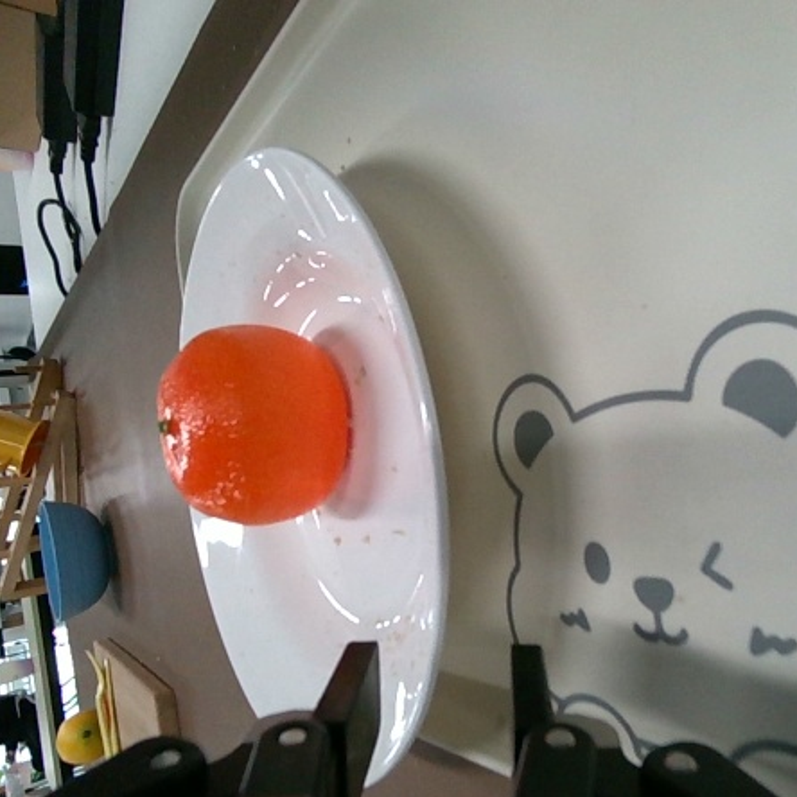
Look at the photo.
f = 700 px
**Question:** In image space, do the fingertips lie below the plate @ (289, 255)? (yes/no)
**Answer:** Yes.

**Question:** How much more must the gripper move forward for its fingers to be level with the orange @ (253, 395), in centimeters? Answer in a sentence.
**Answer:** Projected onto the approach axis, the distance from the fingertips to the orange @ (253, 395) comes to 8.2 cm.

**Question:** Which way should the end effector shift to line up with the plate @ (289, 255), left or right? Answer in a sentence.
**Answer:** Relative to the end effector, the plate @ (289, 255) falls on the left.

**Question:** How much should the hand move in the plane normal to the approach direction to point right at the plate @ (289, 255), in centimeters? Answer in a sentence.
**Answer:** The alignment correction needed for the plate @ (289, 255) in the gripper's own frame is 6.6 cm to the left and 11.6 cm up.

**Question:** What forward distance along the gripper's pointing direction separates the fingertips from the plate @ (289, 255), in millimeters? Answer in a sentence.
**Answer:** Only counting the approach direction, the plate @ (289, 255) is forward of the fingertip plane by 121 mm.

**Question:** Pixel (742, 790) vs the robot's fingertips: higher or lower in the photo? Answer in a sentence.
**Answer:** Pixel (742, 790) is lower in the photo.

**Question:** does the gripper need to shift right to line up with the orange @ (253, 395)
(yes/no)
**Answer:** no

